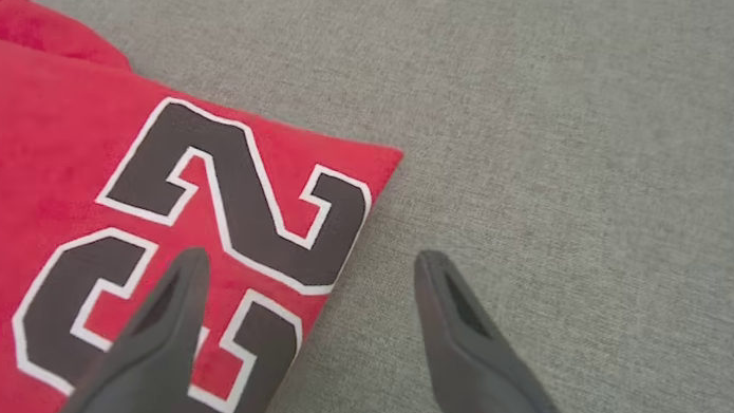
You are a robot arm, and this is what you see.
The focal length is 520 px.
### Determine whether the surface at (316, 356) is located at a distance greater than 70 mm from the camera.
Yes

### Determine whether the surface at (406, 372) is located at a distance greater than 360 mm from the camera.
No

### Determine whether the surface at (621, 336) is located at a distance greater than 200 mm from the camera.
No

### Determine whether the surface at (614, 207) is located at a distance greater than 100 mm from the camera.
Yes

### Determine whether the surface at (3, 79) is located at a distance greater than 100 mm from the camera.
Yes

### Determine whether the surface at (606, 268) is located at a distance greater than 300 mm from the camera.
No

